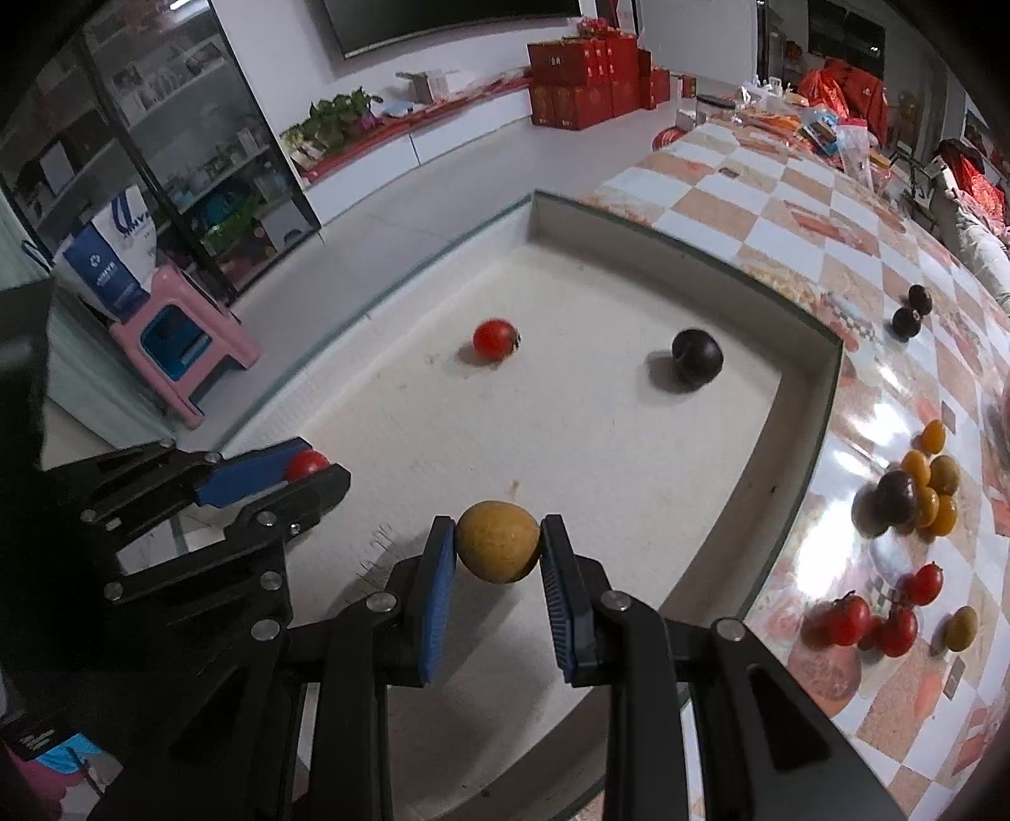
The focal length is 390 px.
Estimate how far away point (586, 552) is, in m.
0.141
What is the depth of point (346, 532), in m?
0.159
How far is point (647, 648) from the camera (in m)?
0.063
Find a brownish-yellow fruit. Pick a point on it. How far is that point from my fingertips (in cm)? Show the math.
Where the fingertips would meet: at (498, 538), depth ≈ 12.9 cm
Brownish-yellow fruit: at (496, 534), depth ≈ 10.9 cm
Forward = object depth − fingertip depth = 10.9 − 12.9 = -2.0 cm
Right of the fingertips ≈ -0.1 cm
Down from the fingertips ≈ -0.7 cm
Straight-line distance = √(forward² + right² + down²) = √((-2.0)² + (-0.1)² + (-0.7)²) = 2.1 cm
